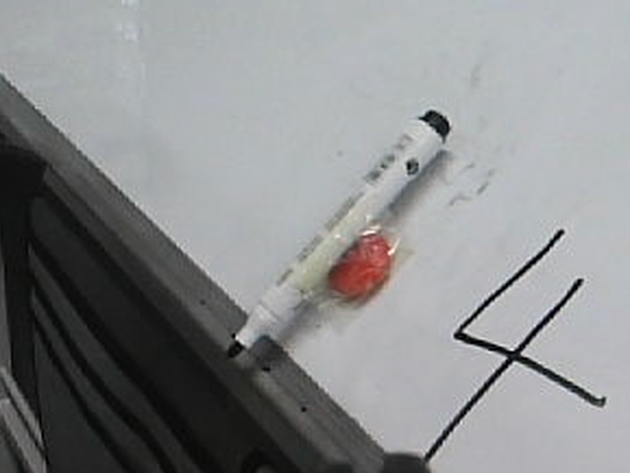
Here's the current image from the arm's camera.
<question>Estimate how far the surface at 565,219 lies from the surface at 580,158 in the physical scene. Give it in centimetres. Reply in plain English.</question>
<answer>Measured point to point, the surface at 580,158 and the surface at 565,219 are 2.7 centimetres apart.</answer>
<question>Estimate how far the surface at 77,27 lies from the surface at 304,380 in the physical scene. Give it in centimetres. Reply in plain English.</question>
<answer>Measured point to point, the surface at 304,380 and the surface at 77,27 are 39.2 centimetres apart.</answer>
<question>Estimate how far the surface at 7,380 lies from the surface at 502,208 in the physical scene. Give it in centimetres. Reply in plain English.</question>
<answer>Measured point to point, the surface at 502,208 and the surface at 7,380 are 91.7 centimetres apart.</answer>
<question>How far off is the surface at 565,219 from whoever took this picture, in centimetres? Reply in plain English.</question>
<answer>The camera sees the surface at 565,219 at a depth of 39.1 centimetres.</answer>
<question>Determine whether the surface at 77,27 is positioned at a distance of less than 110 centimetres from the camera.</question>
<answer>yes</answer>
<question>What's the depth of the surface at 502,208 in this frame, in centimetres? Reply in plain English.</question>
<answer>The surface at 502,208 lies at roughly 41.3 centimetres from the camera.</answer>
